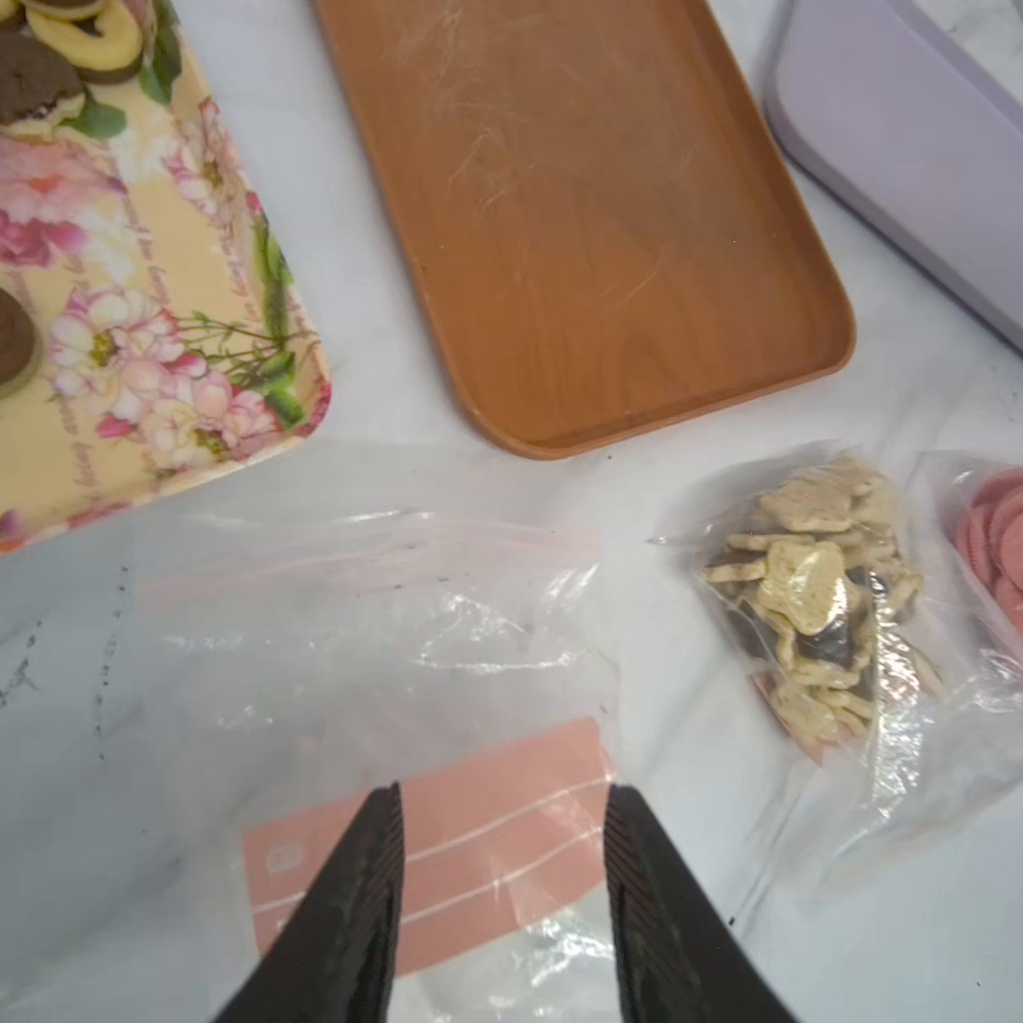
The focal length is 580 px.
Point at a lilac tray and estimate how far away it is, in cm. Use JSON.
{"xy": [888, 112], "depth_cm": 37.5}
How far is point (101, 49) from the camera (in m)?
0.18
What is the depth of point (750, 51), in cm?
34.1
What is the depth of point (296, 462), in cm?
18.0
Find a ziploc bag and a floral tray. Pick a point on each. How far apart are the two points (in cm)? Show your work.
Ziploc bag: pixel (372, 651), depth ≈ 17.3 cm
Floral tray: pixel (110, 222), depth ≈ 17.7 cm
Difference across the image ≈ 14.7 cm
Depth difference = 17.7 - 17.3 = 0.4 cm
Total distance = sqrt(difference across the image^2 + depth difference^2) = sqrt(14.7^2 + 0.4^2) = 14.7 cm
